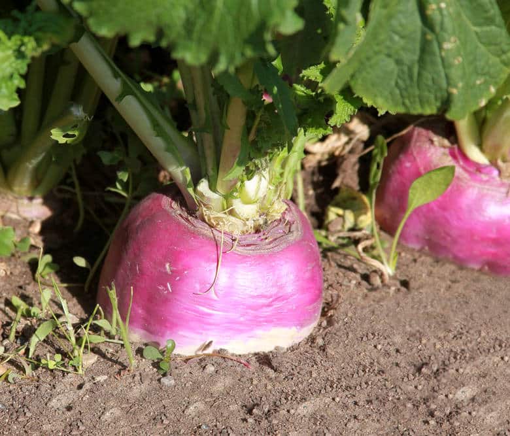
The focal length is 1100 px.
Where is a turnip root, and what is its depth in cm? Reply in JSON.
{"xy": [214, 280], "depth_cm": 48.4}
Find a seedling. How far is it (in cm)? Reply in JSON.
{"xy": [415, 199], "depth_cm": 55.4}
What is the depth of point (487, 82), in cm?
41.8
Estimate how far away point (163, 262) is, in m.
0.489
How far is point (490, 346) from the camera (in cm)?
51.9
